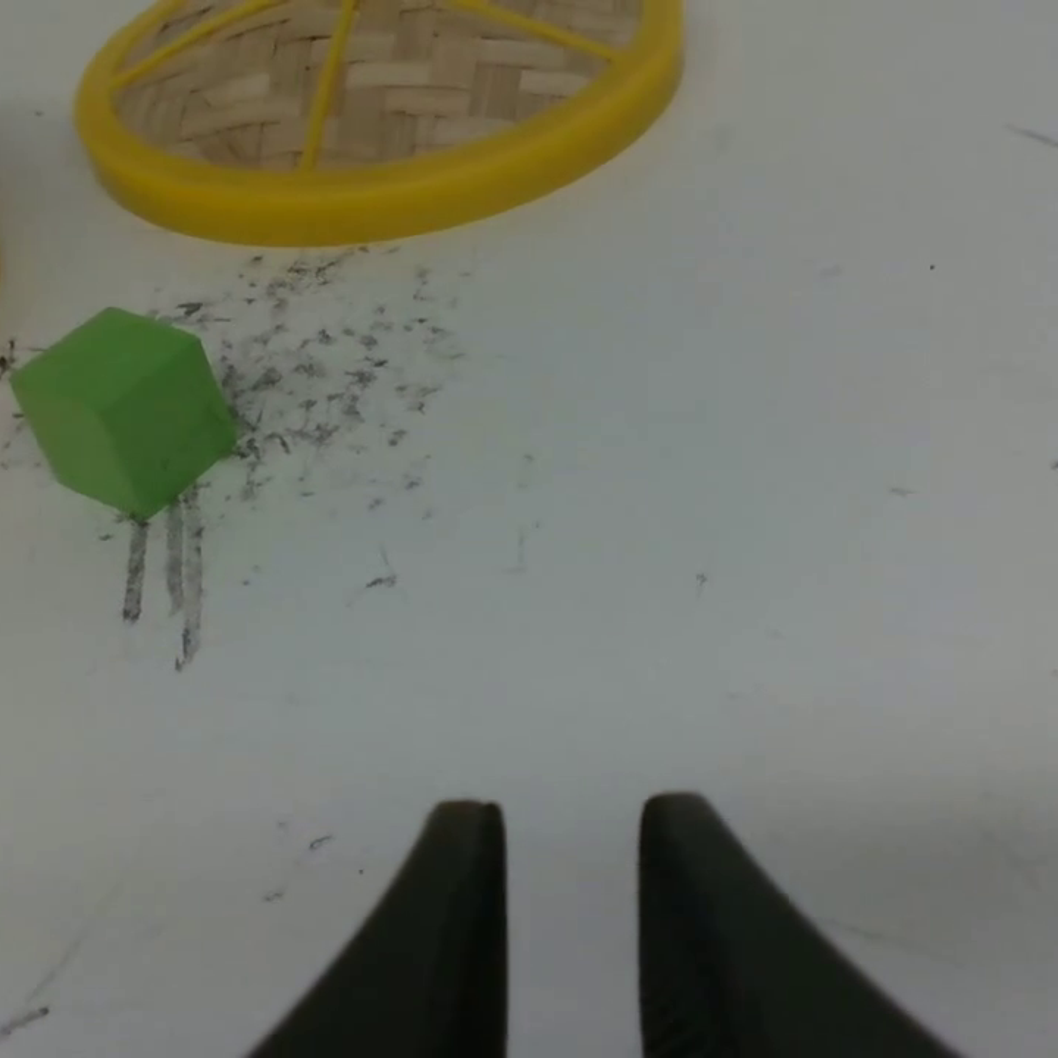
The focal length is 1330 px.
Estimate the green block's real width, not how big it looks in the image.
A) 0.077 m
B) 0.184 m
C) 0.050 m
D) 0.119 m
-> C
Length of the straight line joining the green block at <121, 394> and the steamer basket at <297, 122>?
A) 0.052 m
B) 0.091 m
C) 0.159 m
-> C
